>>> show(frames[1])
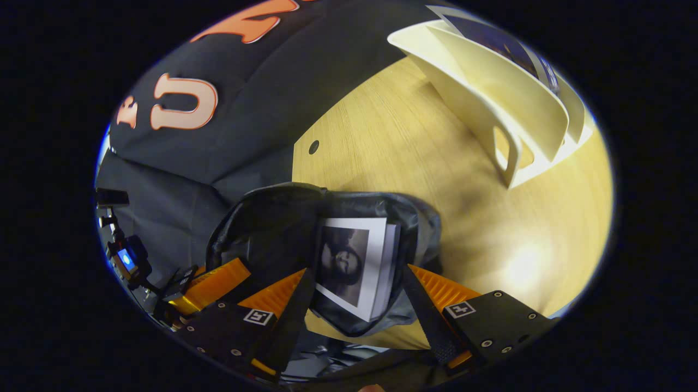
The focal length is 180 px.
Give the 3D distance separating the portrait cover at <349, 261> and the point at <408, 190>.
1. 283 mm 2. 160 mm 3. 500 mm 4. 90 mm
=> 2
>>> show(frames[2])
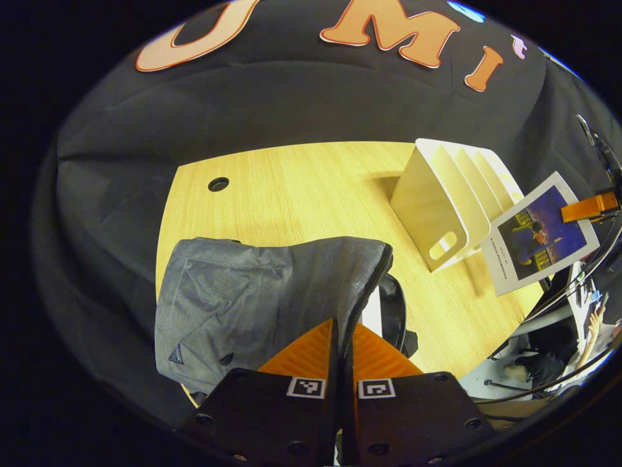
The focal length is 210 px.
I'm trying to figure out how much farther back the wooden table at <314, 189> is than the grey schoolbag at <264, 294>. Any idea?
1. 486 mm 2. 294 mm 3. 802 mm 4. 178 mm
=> 4
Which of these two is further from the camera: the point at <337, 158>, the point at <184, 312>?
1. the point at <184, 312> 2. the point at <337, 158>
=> 2
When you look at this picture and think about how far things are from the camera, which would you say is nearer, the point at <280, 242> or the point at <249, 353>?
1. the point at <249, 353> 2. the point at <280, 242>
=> 1
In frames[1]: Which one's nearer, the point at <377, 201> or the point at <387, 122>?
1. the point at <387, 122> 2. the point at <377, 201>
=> 2
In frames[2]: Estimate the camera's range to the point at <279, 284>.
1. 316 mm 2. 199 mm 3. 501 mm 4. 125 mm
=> 1
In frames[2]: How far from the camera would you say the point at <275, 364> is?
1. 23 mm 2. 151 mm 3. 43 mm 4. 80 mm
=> 4
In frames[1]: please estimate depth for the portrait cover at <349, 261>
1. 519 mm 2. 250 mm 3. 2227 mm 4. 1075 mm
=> 2
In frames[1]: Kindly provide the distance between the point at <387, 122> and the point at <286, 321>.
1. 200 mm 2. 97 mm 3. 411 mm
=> 3
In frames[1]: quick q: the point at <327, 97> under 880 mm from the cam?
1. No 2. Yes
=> 2
